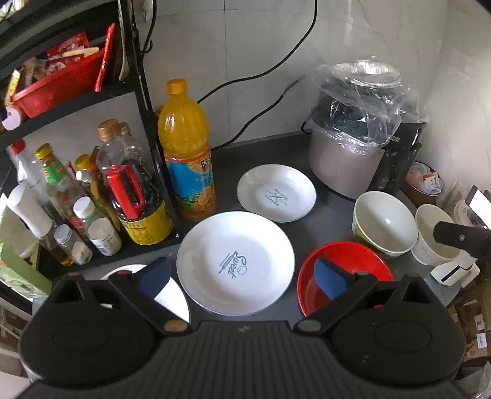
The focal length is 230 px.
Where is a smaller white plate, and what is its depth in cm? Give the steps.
Position in the image: (276, 196)
Edges: (241, 177), (313, 207)
Size in the image = √((313 - 241)² + (207 - 177)²) = 78 px
Actual size ≈ 17.7 cm
Depth = focal length × actual size / size in the image = 230 × 17.7 / 78 = 52.2 cm
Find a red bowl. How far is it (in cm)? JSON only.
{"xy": [368, 261], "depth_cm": 34.4}
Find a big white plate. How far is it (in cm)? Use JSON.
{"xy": [214, 245], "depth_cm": 43.4}
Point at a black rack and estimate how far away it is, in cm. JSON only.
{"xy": [138, 76], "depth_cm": 23.3}
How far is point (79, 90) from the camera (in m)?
0.23
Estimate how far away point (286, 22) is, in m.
0.39
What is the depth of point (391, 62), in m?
0.55
